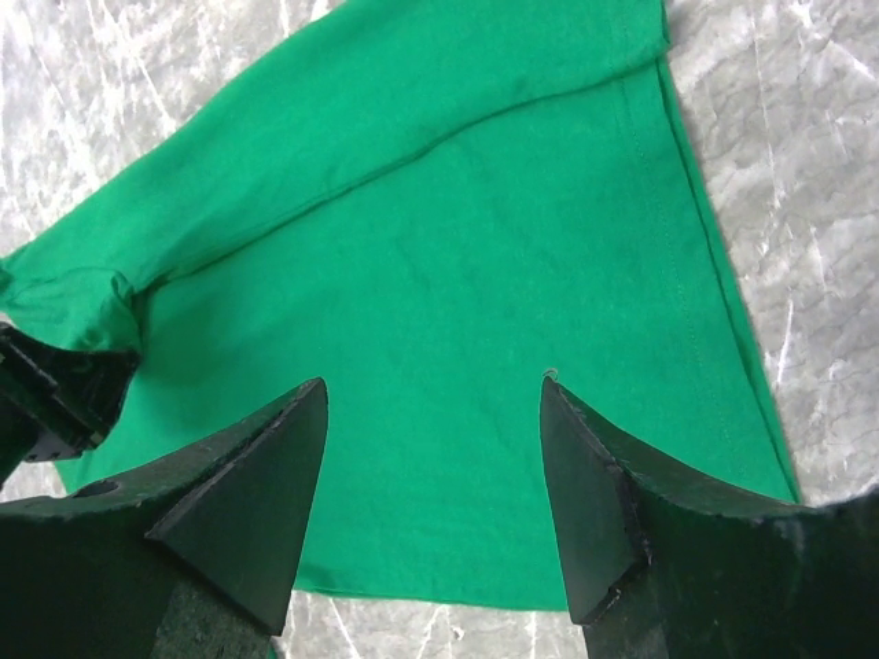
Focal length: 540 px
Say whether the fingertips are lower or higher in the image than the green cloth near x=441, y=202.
Lower
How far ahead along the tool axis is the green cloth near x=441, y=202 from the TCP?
Approx. 0.147 meters
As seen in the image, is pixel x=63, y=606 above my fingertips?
No
